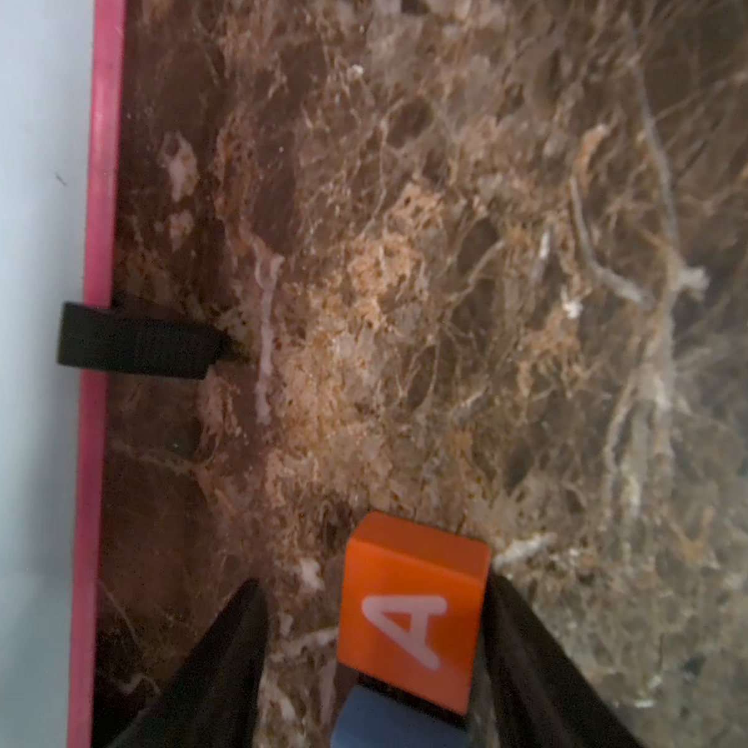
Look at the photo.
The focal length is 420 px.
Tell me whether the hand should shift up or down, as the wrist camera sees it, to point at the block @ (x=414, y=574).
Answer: Going by the hand-eye camera, the hand must shift toward the block @ (x=414, y=574) up.
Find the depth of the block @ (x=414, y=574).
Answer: From the viewpoint of this photo, the block @ (x=414, y=574) is 9 cm away.
